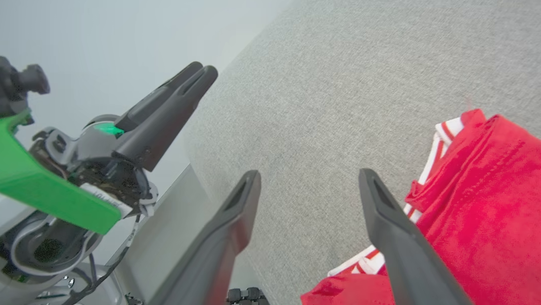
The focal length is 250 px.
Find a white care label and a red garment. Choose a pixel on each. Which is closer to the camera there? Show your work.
White care label: pixel (99, 193), depth ~ 14.6 cm
Red garment: pixel (522, 222), depth ~ 12.3 cm
Depths: 12.3 < 14.6
Closer: red garment
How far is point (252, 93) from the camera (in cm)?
36.3
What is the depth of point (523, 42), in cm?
19.9
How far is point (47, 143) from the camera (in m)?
0.17
